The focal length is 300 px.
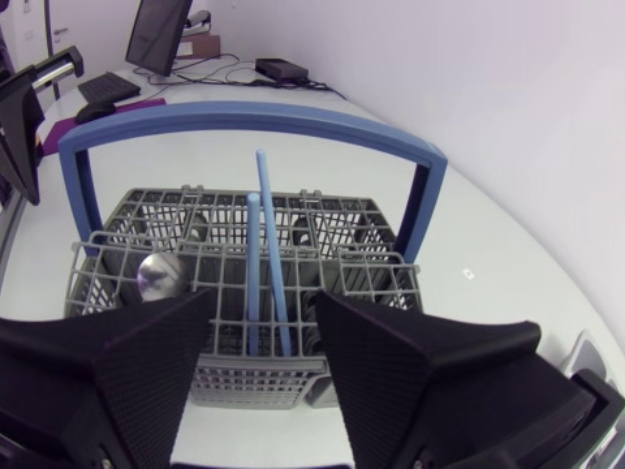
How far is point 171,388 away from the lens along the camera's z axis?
0.253 ft

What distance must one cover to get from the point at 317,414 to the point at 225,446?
0.269ft

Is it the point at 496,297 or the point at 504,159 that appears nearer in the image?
the point at 496,297

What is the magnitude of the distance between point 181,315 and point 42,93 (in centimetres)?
303.9

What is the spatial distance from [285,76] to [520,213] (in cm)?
86.2

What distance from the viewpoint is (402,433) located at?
0.055 meters

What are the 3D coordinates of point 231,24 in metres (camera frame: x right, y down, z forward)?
(-0.498, -1.426, 1.580)

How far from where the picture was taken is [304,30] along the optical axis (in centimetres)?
98.7

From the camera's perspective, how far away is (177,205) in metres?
0.212

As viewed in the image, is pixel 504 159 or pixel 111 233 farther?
pixel 504 159

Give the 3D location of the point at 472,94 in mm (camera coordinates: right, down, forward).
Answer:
(374, -304, 547)

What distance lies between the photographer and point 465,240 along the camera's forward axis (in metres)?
0.445

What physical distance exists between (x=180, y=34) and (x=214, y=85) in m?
0.231

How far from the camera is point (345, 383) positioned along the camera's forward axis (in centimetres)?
9.1

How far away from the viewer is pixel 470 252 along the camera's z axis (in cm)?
42.5

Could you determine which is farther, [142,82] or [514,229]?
[142,82]

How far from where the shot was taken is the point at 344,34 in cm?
81.8

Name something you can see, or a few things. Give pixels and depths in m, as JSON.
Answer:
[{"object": "spoon", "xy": [163, 276], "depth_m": 0.136}]
